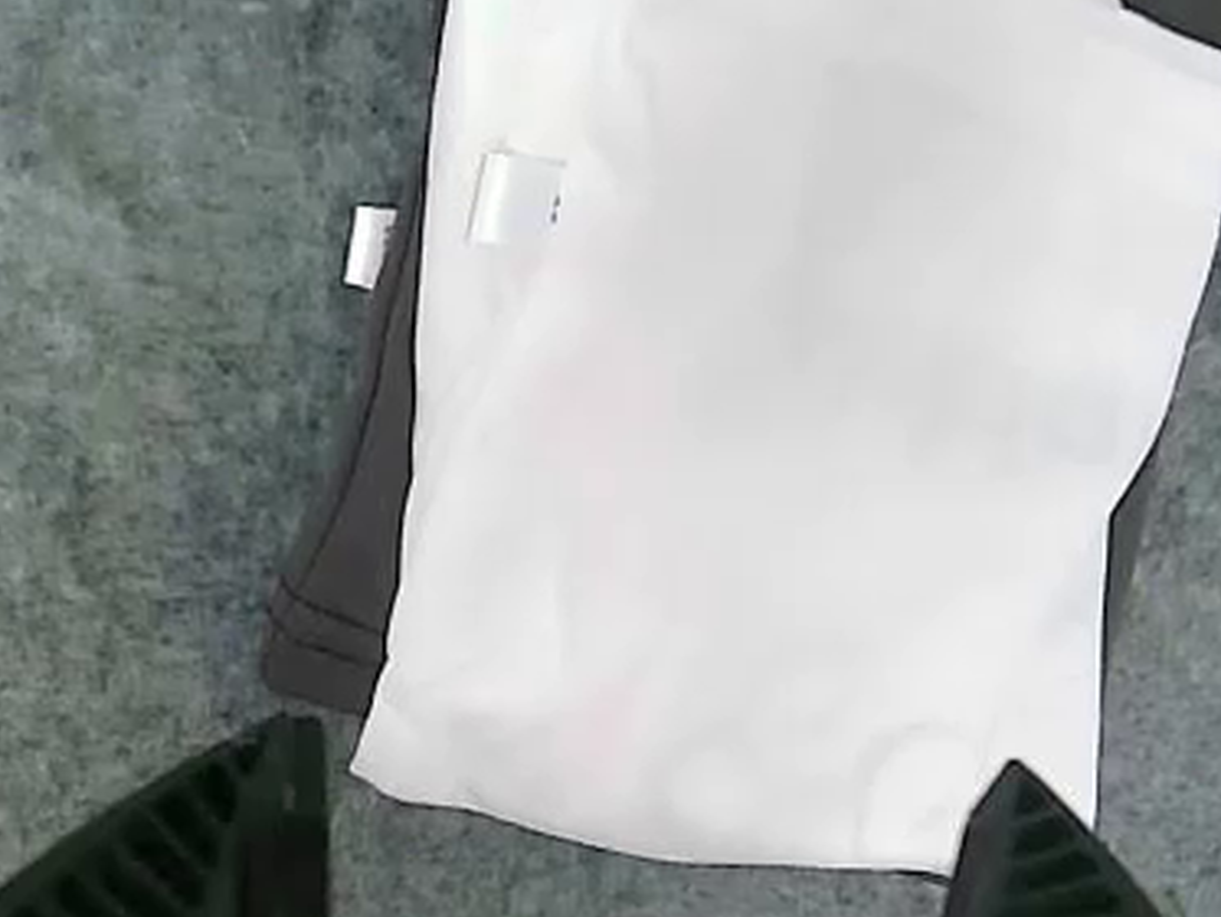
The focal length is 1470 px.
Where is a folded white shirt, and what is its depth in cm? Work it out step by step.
Position in the image: (810, 424)
Opposite edges: (391, 258), (1158, 441)
Size in pixels = sqrt((1158 - 391)^2 + (441 - 258)^2) = 789 px
Actual size: about 13.9 cm
Distance from the camera = focal length * actual size / size in pixels = 1470 * 13.9 / 789 = 25.9 cm
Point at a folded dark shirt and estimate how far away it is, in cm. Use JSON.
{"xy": [391, 486], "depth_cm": 25.5}
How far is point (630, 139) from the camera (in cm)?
22.2
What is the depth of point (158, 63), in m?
0.261
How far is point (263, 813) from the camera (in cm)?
11.9
